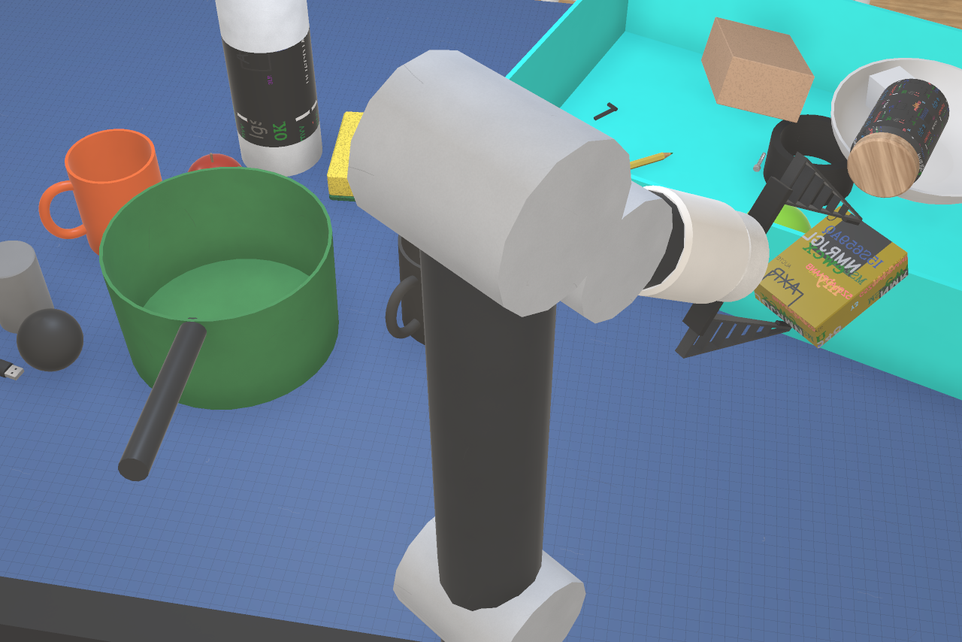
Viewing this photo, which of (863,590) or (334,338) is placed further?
(334,338)

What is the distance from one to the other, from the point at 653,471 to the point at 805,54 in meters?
0.61

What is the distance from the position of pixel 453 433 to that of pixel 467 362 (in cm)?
5.8

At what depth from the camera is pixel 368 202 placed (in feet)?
1.67

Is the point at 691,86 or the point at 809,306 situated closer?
the point at 809,306

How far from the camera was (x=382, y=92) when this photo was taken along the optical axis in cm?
49.2

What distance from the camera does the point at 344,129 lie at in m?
1.29

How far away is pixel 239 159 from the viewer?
130.9 centimetres

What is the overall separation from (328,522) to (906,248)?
2.113 ft

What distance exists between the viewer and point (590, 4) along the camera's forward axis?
1343 mm

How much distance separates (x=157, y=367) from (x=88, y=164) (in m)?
0.27

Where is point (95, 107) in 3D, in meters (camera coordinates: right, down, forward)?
(-0.439, -0.242, 1.373)

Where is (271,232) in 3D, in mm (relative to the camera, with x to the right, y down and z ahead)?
(-202, -85, 1165)

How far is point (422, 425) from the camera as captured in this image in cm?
105.4

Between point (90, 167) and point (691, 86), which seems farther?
point (691, 86)

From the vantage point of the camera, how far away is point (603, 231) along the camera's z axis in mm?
510

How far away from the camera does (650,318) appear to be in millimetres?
1148
